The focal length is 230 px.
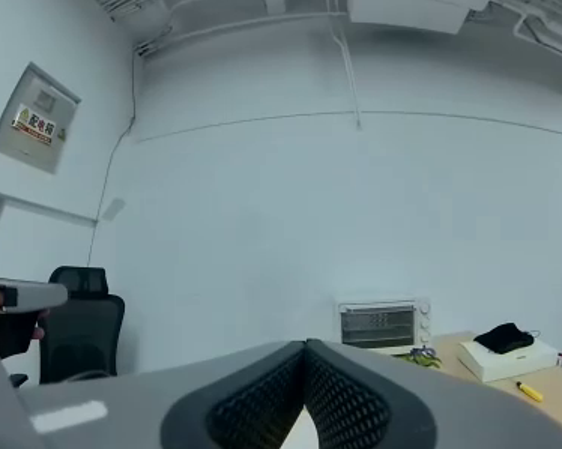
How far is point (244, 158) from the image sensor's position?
1.362 m

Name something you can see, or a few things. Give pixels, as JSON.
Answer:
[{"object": "notebook", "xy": [298, 448]}]

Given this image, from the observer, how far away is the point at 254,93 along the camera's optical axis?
1.450m

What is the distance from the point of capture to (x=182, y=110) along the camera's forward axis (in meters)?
1.542

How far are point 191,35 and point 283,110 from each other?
3.726 ft

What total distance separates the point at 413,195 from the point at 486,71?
1379 mm

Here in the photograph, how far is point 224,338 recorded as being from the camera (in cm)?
118.2

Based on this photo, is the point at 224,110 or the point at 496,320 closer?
the point at 496,320

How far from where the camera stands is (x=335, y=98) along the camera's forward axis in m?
1.335

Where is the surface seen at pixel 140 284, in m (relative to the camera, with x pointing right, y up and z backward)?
(-0.915, -0.378, -1.344)

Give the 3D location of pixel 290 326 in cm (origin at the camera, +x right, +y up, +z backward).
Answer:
(4.4, -53.8, -112.8)

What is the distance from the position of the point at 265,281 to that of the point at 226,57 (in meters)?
1.709

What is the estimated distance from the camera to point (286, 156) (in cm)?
131.2

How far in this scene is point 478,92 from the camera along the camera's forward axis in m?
1.161

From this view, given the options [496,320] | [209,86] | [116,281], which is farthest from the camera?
[209,86]

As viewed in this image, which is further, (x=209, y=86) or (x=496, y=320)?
(x=209, y=86)

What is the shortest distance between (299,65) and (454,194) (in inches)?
53.16

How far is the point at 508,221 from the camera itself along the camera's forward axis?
98.2 cm
